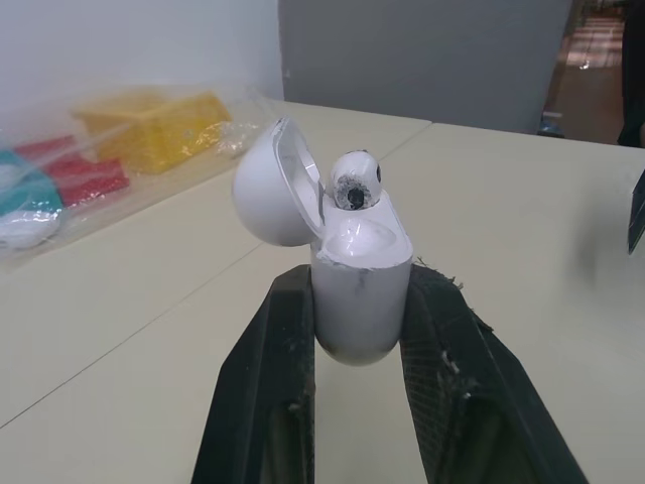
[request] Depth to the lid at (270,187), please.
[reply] 7.2 cm
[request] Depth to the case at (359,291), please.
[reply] 7.2 cm
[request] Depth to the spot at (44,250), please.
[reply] 37.1 cm
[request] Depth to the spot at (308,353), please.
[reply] 6.5 cm
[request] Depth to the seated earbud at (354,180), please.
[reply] 7.9 cm
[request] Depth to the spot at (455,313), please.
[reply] 6.9 cm
